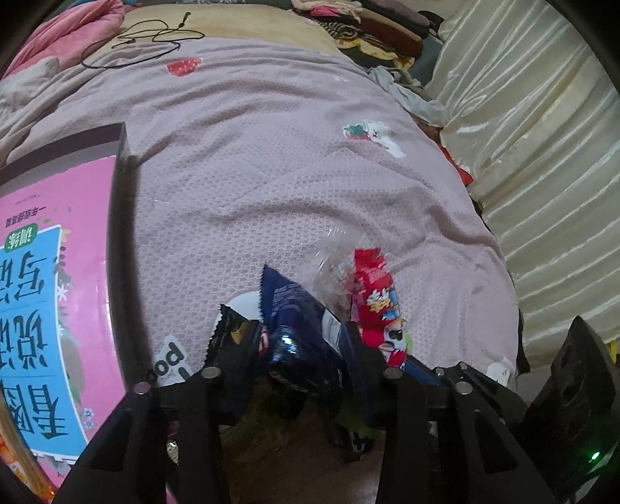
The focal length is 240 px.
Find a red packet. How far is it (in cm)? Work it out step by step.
Position in the image: (375, 312)
Edges: (351, 312), (398, 304)
Apparent size = √((398 − 351)² + (312 − 304)²) = 48 px
True size ≈ 2.5 cm
Depth = focal length × true size ÷ apparent size = 240 × 2.5 ÷ 48 = 12.5 cm
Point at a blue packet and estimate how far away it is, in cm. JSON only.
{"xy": [304, 333], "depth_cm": 9.3}
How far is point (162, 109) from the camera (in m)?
0.176
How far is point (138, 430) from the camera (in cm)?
4.4
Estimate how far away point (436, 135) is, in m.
1.057
